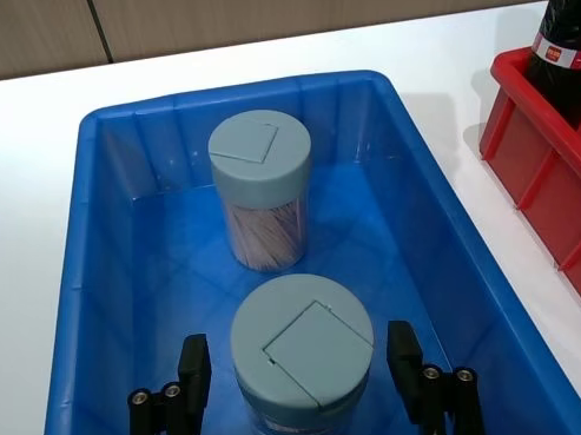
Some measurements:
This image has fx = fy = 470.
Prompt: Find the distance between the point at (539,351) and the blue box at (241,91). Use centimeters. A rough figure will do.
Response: ~19 centimeters

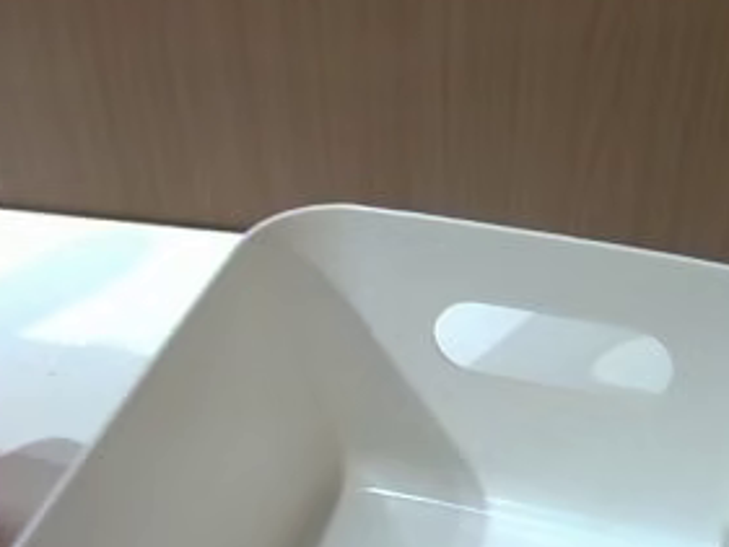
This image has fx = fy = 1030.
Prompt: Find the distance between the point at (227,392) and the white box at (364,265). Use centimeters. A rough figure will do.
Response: ~6 centimeters

